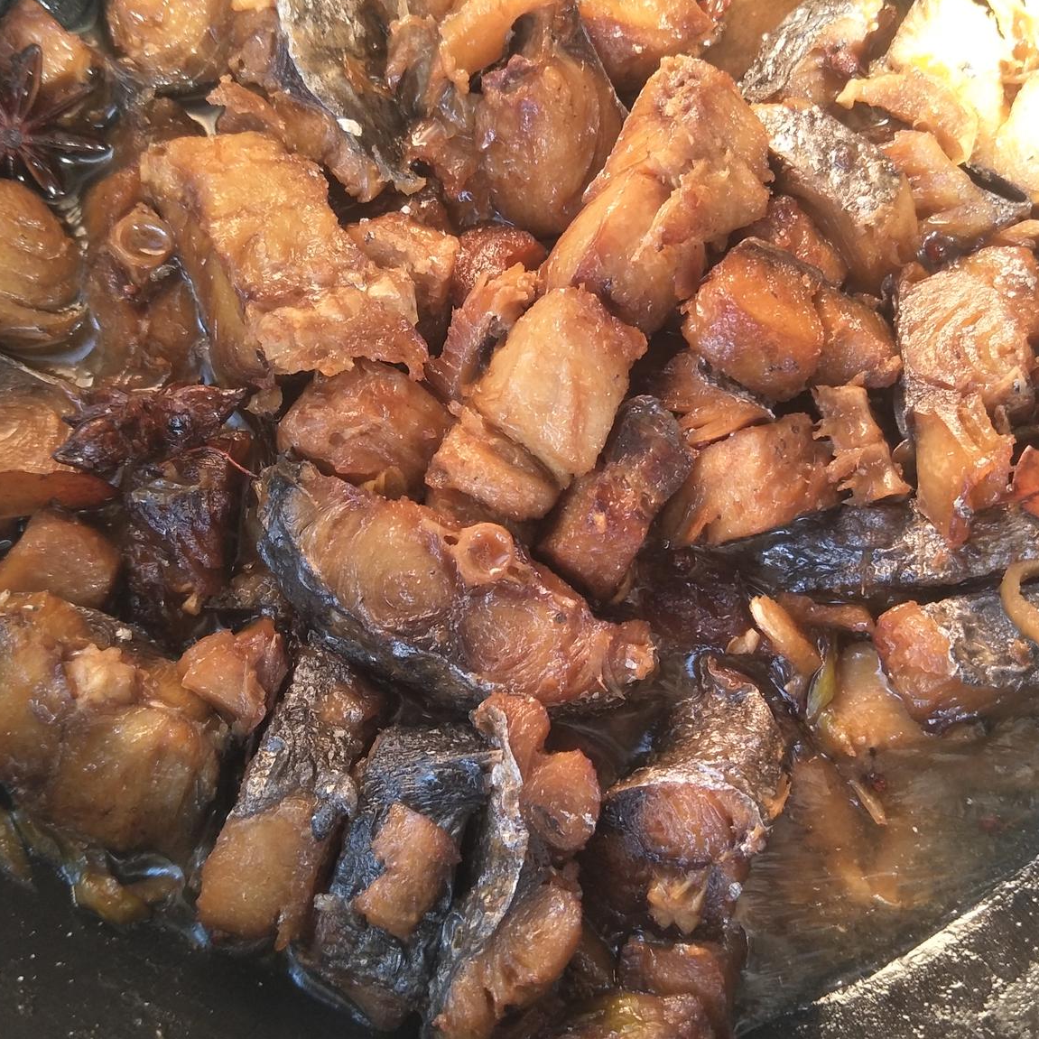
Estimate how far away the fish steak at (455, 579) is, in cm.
20.8
